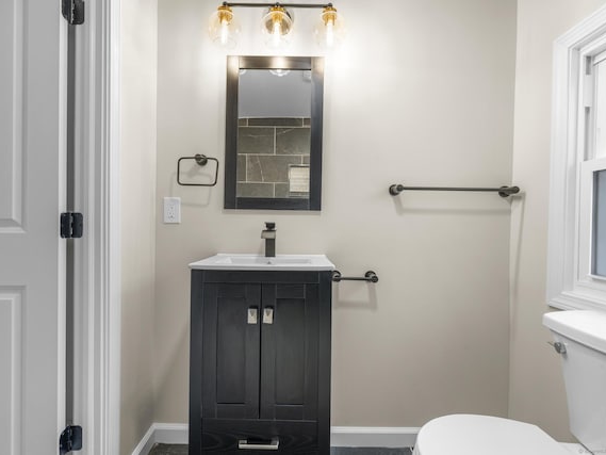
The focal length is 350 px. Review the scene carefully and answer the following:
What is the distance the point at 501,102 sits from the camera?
175 cm

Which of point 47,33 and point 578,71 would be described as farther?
point 578,71

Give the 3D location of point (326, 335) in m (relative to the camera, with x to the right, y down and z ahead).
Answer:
(0.09, 0.40, 1.30)

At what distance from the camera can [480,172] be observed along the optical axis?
5.74 feet

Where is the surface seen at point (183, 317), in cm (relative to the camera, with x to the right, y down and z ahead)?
(-60, 45, 172)

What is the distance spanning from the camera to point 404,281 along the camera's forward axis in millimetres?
1747

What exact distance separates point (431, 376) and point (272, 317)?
963 millimetres

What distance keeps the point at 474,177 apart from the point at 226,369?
1455mm

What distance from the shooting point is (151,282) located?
169 centimetres

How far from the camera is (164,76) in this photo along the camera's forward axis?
1.71 meters

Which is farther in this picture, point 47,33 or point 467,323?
point 467,323

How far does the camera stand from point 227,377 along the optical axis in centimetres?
130

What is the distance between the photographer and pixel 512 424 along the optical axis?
1079 mm

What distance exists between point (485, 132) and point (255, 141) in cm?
114

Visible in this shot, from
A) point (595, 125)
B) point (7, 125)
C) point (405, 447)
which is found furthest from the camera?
point (405, 447)

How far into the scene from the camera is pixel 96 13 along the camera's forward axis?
1197mm

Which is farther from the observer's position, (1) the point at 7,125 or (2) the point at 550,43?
(2) the point at 550,43

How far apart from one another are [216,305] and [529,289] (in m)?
1.40

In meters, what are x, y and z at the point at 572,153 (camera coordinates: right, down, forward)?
(1.09, -0.30, 1.44)

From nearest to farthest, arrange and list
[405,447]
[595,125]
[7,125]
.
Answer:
[7,125] < [595,125] < [405,447]

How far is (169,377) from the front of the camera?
1715 millimetres

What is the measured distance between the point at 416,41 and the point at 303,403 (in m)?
1.73

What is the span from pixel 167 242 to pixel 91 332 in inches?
23.3
